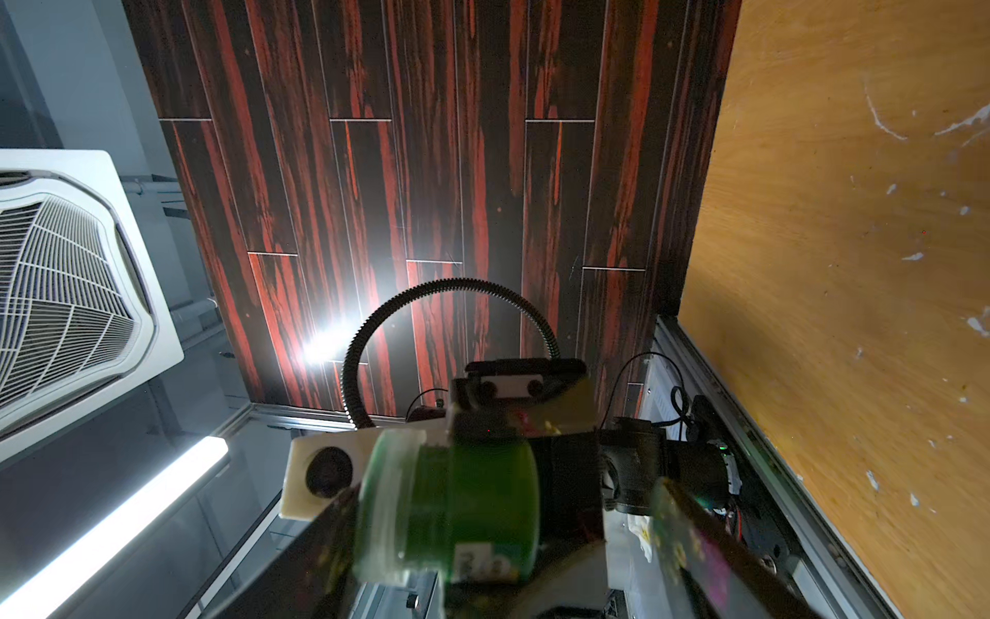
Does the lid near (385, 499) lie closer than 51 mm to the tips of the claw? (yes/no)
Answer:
Yes.
